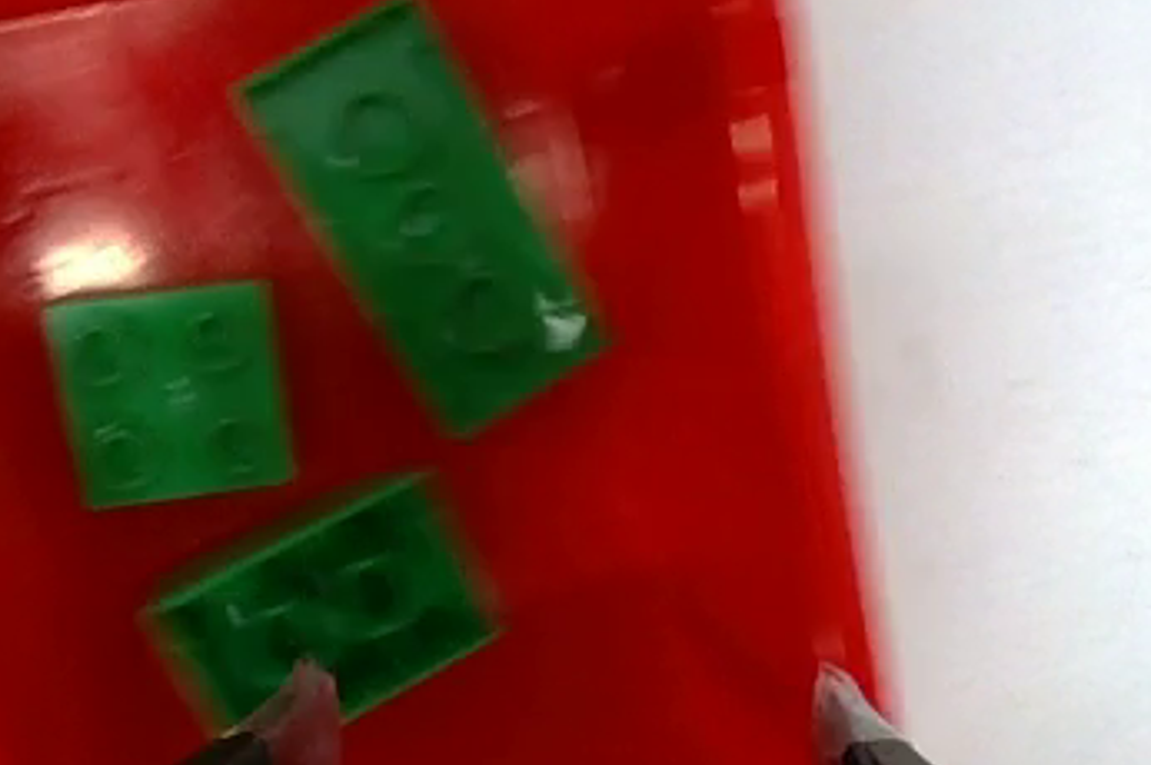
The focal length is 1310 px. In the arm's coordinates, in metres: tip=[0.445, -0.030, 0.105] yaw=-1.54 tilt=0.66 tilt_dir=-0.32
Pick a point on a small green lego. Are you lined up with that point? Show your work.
Small green lego: at (364, 593)
Where the gripper would land if lowered straight down: (465, 527)
Gap right in the picture ≈ -0.020 m
Gap up in the picture ≈ -0.004 m
Picture right, in the arm's axes = (cos(yaw), sin(yaw)) = (cos(-1.54), sin(-1.54)) = (0.031, -1.000)
Picture up, in the arm's axes = (-sin(yaw), cos(yaw)) = (1.000, 0.031)
Move = gap right × picture right + gap up × picture up = -0.020 × (0.031, -1.000) + (-0.004) × (1.000, 0.031) = (-0.005, 0.020) m
New position = tip + move = (0.445, -0.030) + (-0.005, 0.020) = (0.440, -0.010) m
Length of the move = √((-0.005)² + 0.020²) = 0.021 m
Lined up (within 0.02 m)? 0.021 ≥ 0.02, so no
